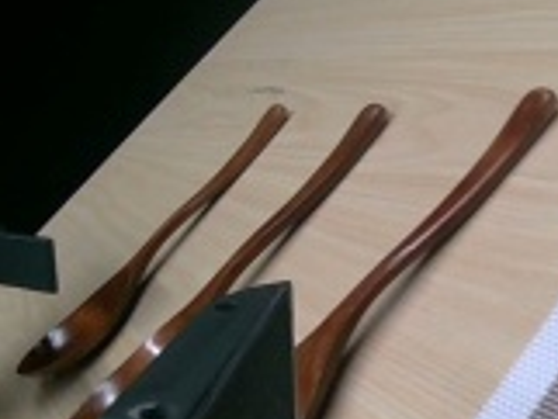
pixel (445, 60) depth value: 335 millimeters
pixel (279, 122) distance from pixel (327, 57): 58 millimeters
spatial distance pixel (15, 195) to pixel (445, 60): 972 millimeters
pixel (327, 57) distance from lens: 447 millimeters
pixel (372, 15) distance to camera: 445 millimeters
camera depth of pixel (15, 195): 1199 millimeters
pixel (240, 12) camera range: 1277 millimeters
